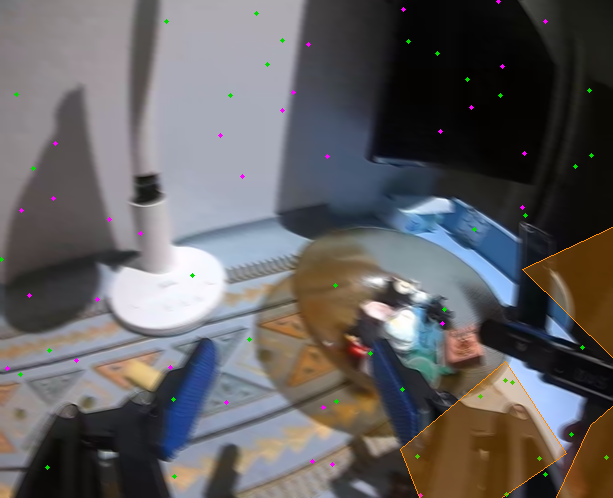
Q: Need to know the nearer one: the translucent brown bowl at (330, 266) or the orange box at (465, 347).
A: The orange box.
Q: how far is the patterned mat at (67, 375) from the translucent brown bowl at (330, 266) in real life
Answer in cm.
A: 35.4 centimeters.
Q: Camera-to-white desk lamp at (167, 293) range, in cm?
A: 30.3 centimeters.
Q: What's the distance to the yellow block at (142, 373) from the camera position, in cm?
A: 21.6 centimeters.
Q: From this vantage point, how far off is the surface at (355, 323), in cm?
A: 29.9 centimeters.
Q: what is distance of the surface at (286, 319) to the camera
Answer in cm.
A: 32.3 centimeters.
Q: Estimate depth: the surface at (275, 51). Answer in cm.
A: 32.2 centimeters.
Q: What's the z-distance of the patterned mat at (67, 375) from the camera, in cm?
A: 19.2 centimeters.
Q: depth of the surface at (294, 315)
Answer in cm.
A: 33.2 centimeters.
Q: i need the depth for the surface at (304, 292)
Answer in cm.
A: 30.4 centimeters.
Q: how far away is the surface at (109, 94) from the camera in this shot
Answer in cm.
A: 24.2 centimeters.
